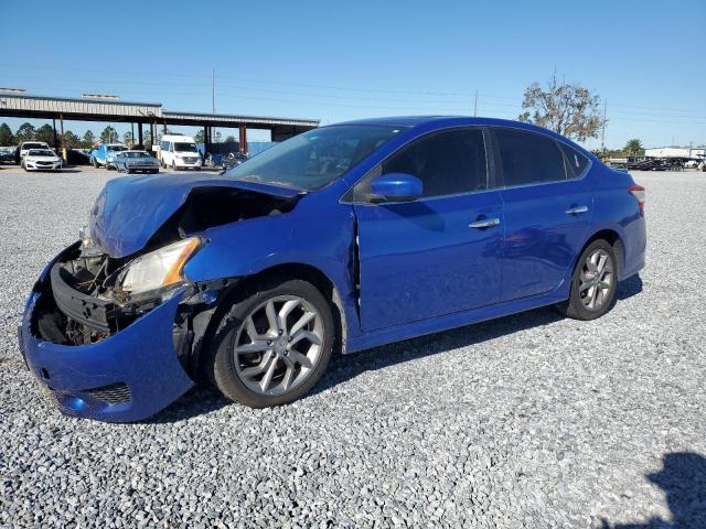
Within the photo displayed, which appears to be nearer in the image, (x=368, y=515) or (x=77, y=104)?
(x=368, y=515)

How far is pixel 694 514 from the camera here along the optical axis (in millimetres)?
2297

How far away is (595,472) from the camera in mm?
2584

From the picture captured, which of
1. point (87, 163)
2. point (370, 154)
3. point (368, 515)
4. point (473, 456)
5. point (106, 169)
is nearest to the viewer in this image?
point (368, 515)

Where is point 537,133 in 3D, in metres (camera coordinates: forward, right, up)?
(4.40, 1.46, 1.03)

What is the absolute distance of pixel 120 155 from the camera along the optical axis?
32562 mm

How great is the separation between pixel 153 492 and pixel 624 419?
8.05 ft

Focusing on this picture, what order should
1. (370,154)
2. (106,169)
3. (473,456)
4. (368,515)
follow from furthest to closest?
(106,169) > (370,154) > (473,456) > (368,515)

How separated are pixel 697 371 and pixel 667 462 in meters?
1.36

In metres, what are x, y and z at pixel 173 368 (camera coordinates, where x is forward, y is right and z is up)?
(2.73, -0.88, -0.51)

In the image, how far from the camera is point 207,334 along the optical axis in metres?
2.84

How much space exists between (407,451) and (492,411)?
674 millimetres

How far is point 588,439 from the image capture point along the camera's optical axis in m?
2.87

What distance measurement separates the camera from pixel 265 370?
304 centimetres

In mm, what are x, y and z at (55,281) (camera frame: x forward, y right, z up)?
(3102, -1652, -95)

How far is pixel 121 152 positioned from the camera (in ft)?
108

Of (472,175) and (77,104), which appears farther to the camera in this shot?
(77,104)

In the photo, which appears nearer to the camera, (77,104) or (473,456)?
(473,456)

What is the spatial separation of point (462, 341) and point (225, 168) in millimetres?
2825

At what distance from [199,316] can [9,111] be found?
47831mm

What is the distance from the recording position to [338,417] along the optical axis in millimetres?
3045

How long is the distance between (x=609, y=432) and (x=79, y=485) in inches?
102

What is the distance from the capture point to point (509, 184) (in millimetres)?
3994
